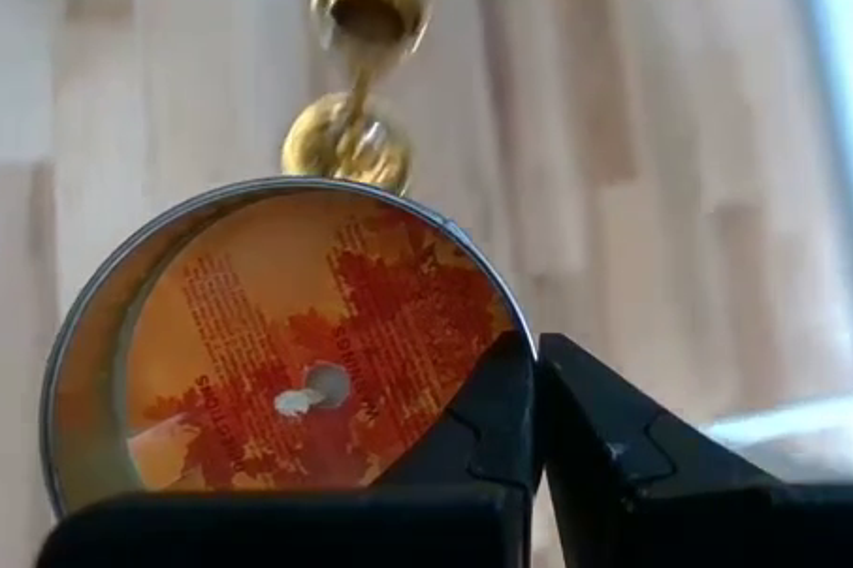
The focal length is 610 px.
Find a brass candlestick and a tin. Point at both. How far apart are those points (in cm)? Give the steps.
Brass candlestick: pixel (345, 143), depth ≈ 30.9 cm
Tin: pixel (211, 394), depth ≈ 11.9 cm
Difference across the image ≈ 8.4 cm
Depth difference = 30.9 − 11.9 = 19.0 cm
Total distance = √(difference across the image² + depth difference²) = √(8.4² + 19.0²) = 20.8 cm
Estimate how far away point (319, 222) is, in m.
0.12
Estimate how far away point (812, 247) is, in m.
0.39
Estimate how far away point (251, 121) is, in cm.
31.4
